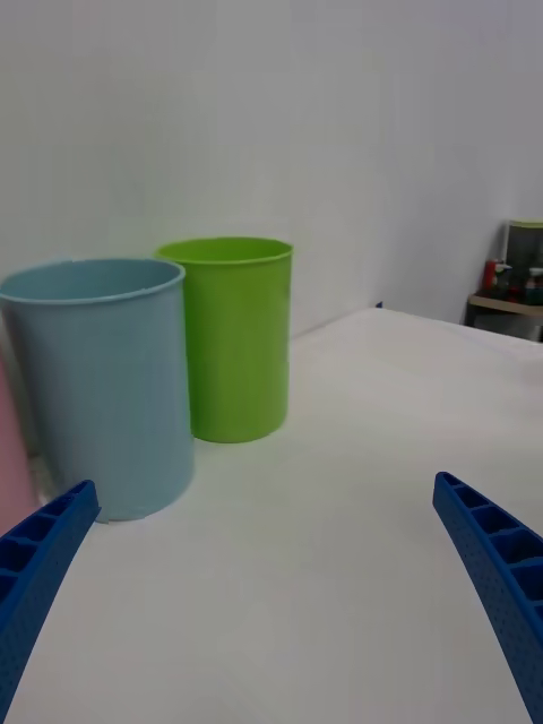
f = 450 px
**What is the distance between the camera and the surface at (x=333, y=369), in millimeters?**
733 millimeters.

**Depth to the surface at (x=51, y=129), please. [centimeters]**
43.4 centimeters.

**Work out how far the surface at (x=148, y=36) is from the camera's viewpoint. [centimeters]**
47.4 centimeters.

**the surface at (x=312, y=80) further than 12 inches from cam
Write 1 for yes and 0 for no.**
1

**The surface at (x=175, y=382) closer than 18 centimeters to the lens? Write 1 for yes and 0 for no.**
0

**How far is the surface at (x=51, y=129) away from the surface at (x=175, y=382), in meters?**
0.280 meters.

